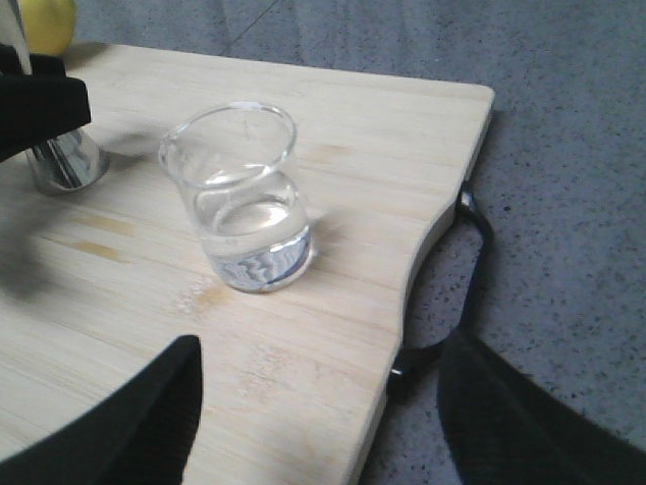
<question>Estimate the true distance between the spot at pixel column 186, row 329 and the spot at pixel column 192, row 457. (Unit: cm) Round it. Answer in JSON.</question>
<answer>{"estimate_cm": 5}</answer>
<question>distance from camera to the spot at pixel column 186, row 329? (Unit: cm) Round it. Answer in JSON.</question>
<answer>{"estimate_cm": 19}</answer>
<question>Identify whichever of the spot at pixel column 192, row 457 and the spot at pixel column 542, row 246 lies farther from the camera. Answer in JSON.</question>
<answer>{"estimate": "spot at pixel column 542, row 246"}</answer>
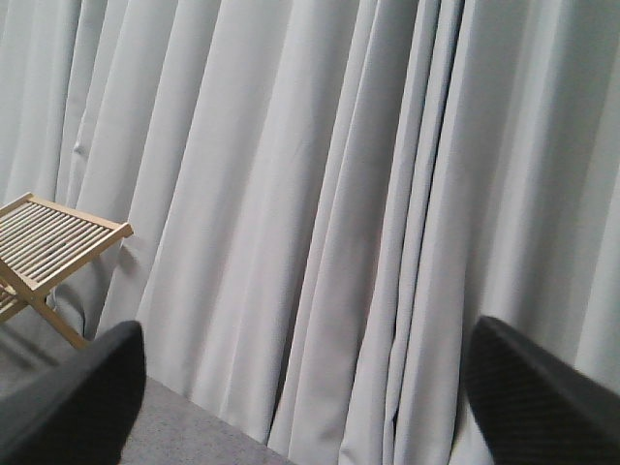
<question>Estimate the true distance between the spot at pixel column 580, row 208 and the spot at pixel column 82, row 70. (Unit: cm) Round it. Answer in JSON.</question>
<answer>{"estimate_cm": 107}</answer>
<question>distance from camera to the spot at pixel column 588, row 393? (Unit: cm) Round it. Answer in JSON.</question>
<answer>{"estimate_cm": 8}</answer>
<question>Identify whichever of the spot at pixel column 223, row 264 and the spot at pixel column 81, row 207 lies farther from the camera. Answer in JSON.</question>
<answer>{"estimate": "spot at pixel column 81, row 207"}</answer>
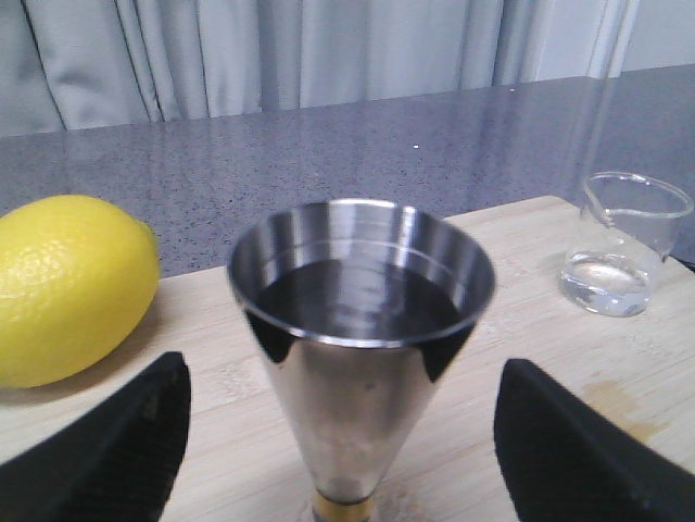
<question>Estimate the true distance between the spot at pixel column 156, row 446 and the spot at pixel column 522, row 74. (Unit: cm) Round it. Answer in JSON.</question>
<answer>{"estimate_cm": 84}</answer>
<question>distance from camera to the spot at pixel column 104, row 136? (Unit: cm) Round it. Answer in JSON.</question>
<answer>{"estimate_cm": 52}</answer>
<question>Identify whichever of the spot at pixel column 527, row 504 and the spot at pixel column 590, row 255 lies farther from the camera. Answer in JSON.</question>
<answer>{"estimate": "spot at pixel column 590, row 255"}</answer>
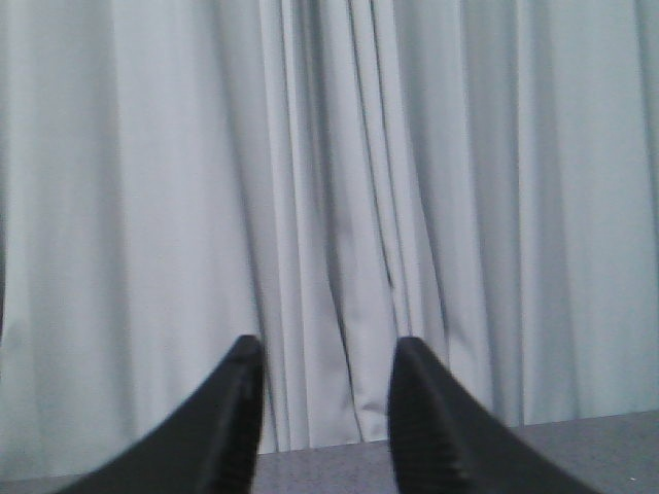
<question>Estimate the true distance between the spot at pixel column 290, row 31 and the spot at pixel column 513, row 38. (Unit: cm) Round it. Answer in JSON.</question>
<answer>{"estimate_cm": 33}</answer>
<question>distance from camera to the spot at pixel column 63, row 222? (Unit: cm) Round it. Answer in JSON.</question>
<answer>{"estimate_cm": 66}</answer>
